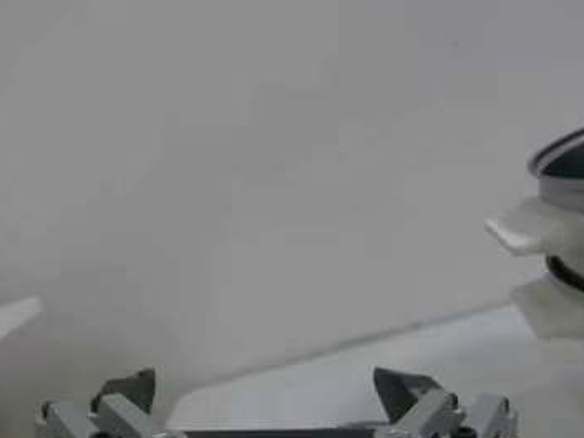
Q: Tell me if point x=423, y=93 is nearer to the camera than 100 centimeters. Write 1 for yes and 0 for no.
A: 1
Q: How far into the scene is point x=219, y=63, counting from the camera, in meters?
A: around 0.696 meters
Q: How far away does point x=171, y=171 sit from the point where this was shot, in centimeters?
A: around 72.3 centimeters
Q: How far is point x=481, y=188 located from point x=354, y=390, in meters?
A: around 0.295 meters
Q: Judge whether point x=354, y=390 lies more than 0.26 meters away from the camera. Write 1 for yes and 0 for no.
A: 1
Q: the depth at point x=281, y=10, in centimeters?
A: around 68.1 centimeters
